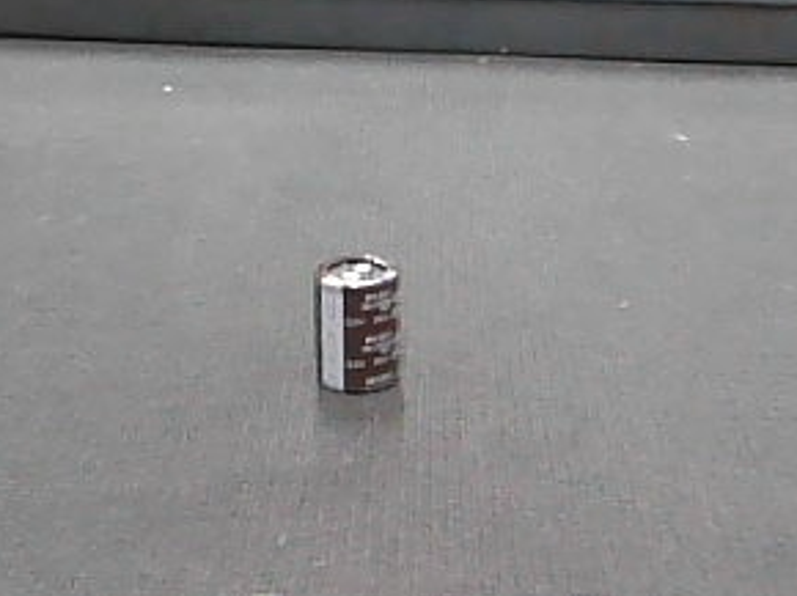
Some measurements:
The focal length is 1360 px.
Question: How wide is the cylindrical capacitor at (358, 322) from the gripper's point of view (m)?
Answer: My estimate is 0.029 m.

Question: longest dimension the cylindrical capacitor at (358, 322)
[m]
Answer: It measures roughly 0.048 m.

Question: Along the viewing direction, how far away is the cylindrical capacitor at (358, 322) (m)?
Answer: Somewhere near 0.466 m.

